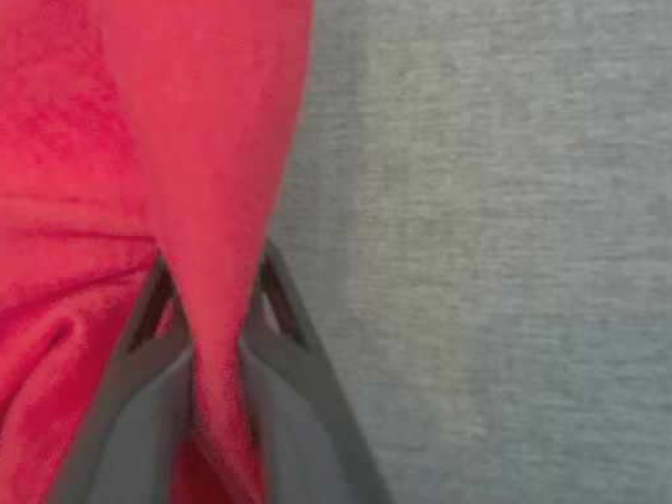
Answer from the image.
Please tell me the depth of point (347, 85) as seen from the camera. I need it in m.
~0.128 m
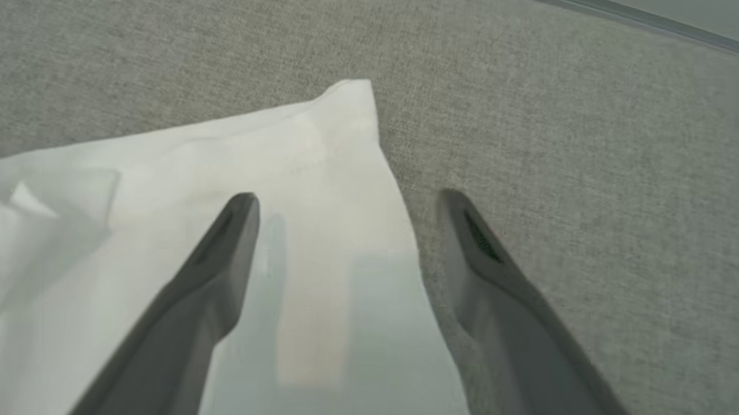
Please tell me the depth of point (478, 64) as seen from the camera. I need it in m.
~0.171 m
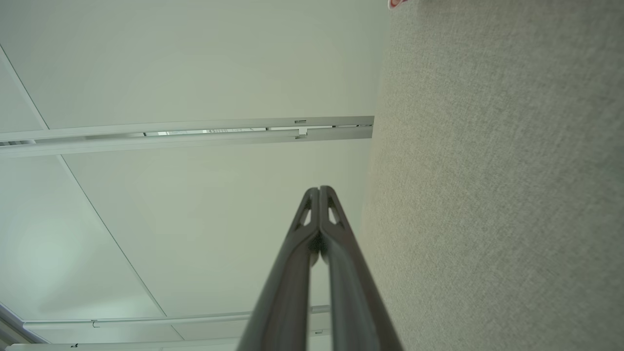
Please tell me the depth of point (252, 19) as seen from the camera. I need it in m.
~0.588 m
